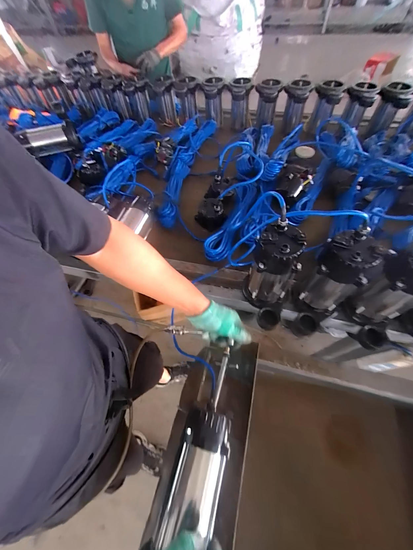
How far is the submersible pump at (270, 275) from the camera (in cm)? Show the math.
Edges: (295, 226), (259, 326)
Actual span ≈ 24.6 cm
Span in the image = √((295 − 259)² + (326 − 226)²) = 106 px
Focal length ≈ 210 px
Depth = focal length × actual span ÷ span in the image = 210 × 24.6 ÷ 106 = 48.7 cm
